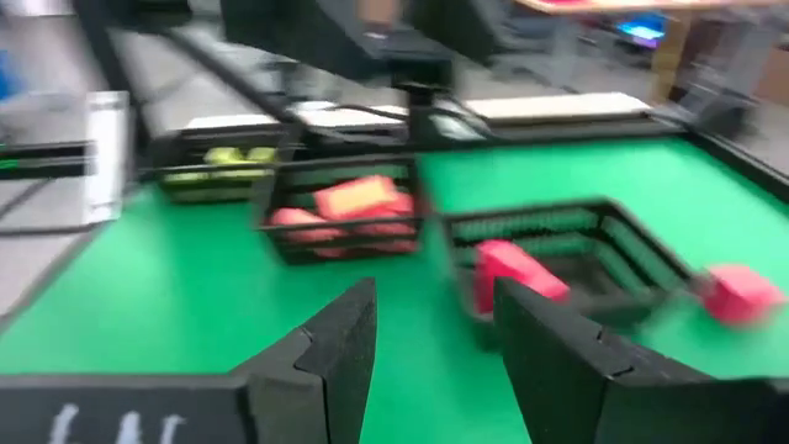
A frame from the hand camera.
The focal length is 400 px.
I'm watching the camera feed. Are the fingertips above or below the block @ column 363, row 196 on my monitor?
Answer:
In the photo, the fingertips are below the block @ column 363, row 196.
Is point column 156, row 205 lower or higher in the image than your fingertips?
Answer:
In the image, point column 156, row 205 appears higher than the fingertips.
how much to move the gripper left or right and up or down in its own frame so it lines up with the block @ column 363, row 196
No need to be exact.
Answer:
Move 4 cm left and 5 cm down.
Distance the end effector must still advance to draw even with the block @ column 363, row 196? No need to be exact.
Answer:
Approximately 24 cm.
